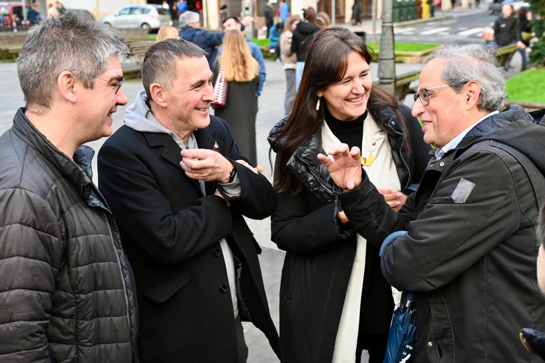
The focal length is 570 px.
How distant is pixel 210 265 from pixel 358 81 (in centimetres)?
112

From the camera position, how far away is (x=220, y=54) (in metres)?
7.36

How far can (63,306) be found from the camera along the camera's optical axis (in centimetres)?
186

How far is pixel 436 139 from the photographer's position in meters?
2.37

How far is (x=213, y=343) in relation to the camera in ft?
8.36

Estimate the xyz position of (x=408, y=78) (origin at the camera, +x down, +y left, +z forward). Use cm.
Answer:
(-176, -234, 972)

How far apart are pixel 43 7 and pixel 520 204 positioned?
4030 cm

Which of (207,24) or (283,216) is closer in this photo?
(283,216)

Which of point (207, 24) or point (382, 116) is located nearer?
point (382, 116)

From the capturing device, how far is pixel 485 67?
7.48 ft

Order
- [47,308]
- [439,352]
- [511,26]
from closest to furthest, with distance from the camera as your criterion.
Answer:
[47,308], [439,352], [511,26]

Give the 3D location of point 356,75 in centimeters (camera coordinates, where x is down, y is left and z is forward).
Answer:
(-51, -41, 272)

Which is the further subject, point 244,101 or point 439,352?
point 244,101

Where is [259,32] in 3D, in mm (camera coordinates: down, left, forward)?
(-8457, 744, 32125)

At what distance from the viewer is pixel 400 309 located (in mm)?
2320

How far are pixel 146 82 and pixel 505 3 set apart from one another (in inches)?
682

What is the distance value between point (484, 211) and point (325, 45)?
45.6 inches

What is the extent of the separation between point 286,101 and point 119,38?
348 inches

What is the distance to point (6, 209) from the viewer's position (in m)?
1.70

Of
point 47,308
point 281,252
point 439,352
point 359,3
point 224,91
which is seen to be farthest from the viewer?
point 359,3

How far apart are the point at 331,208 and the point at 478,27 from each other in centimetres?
3309

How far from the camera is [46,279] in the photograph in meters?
1.74

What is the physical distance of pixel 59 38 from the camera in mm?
1940
